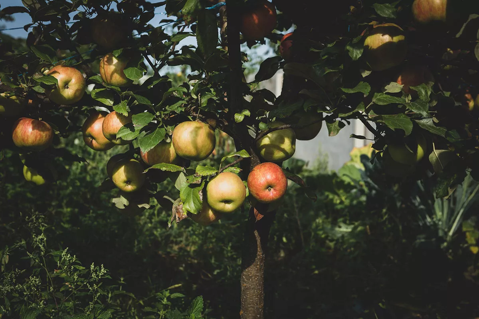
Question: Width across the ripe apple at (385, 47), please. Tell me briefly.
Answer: Something like 73 millimetres.

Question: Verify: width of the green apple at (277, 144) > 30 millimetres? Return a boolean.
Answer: true

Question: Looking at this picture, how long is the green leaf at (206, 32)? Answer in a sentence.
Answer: It's about 74 millimetres long.

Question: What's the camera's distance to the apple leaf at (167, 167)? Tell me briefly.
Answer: Close to 944 millimetres.

